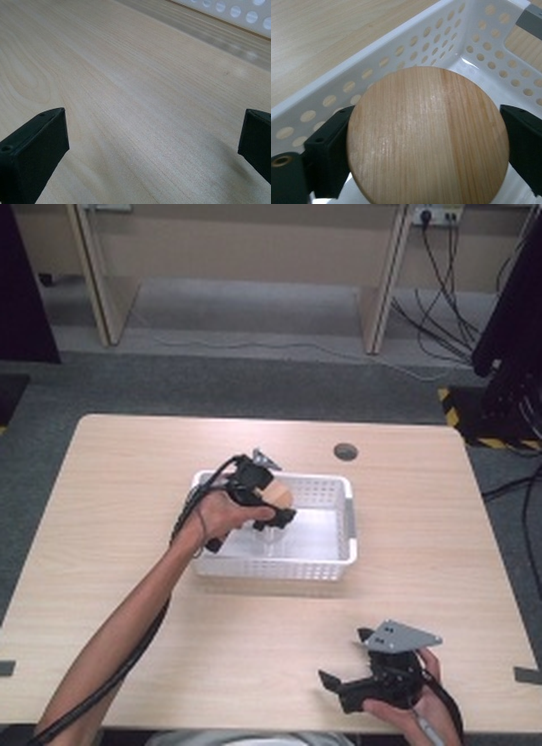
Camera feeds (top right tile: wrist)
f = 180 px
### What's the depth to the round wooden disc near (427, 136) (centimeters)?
The depth is 6.5 centimeters.

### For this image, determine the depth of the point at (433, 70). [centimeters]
About 8.0 centimeters from the camera.

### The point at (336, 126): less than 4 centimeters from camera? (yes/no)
no

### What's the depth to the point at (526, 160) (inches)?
2.8 inches.

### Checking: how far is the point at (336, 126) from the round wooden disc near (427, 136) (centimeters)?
Around 3.6 centimeters.

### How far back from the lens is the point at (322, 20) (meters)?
Estimated at 0.225 meters.

